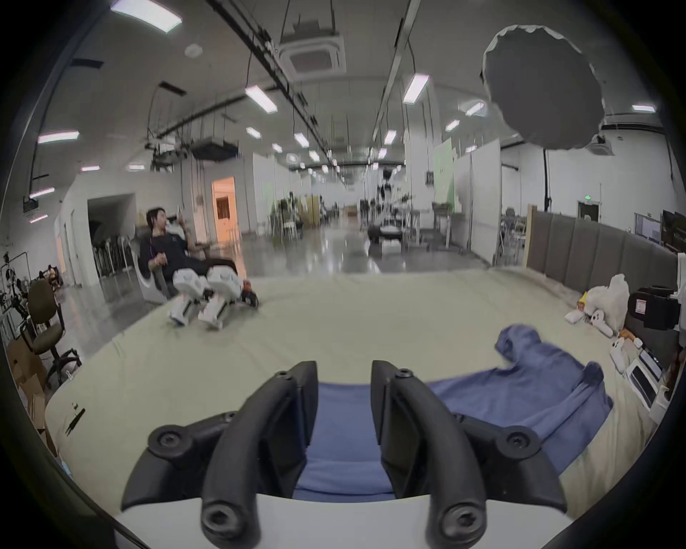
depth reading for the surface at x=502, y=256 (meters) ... 3.06
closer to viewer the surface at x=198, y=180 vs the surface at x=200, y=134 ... surface at x=200, y=134
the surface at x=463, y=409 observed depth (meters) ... 0.27
